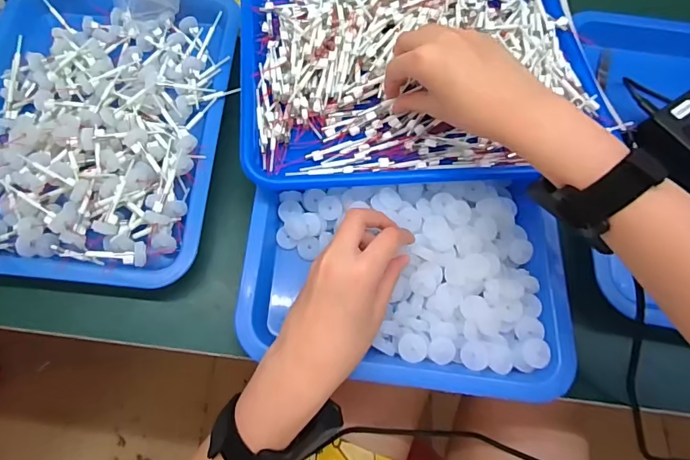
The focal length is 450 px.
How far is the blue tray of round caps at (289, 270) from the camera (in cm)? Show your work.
Endpoints: (236, 296), (567, 296)
True span: about 28.3 cm
Span in the image = 567 - 236 = 331 px
Distance = focal length * true span / span in the image = 450 * 28.3 / 331 = 38.5 cm
